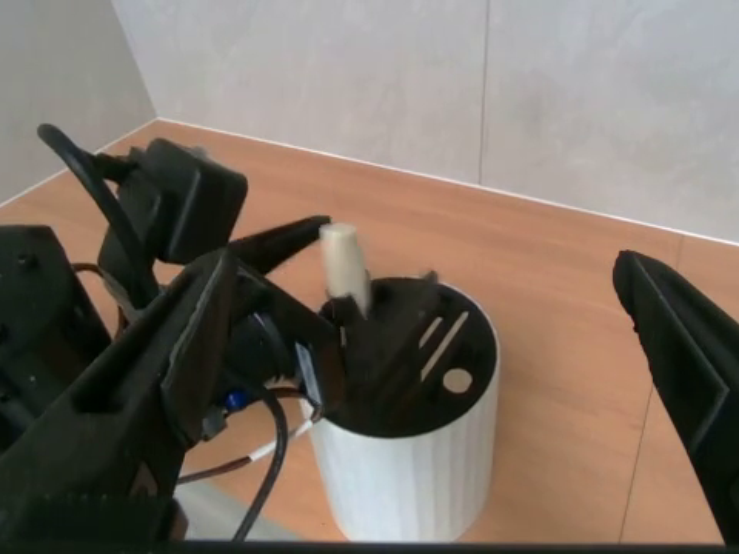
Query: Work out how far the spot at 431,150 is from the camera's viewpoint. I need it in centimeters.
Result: 83.3 centimetres, roughly.
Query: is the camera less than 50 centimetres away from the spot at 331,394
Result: yes
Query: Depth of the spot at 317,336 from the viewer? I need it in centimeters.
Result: 26.9 centimetres, roughly.
